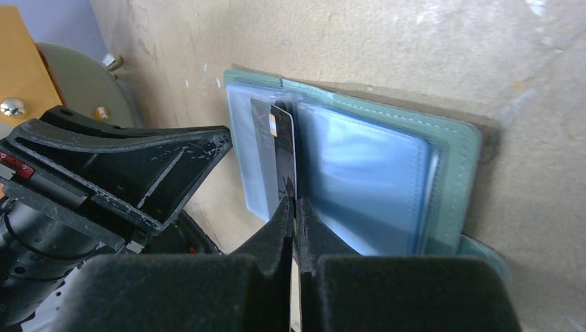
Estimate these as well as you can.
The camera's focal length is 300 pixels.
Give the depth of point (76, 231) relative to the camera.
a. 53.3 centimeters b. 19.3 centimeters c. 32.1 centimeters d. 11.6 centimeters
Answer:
b
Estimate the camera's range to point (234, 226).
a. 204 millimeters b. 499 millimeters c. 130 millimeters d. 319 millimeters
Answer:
d
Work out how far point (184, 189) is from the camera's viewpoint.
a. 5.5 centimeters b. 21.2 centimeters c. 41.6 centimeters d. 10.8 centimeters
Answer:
b
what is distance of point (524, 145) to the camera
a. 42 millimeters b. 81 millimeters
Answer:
b
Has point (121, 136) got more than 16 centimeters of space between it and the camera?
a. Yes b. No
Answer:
a
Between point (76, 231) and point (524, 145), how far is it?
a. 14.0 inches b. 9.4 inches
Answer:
b
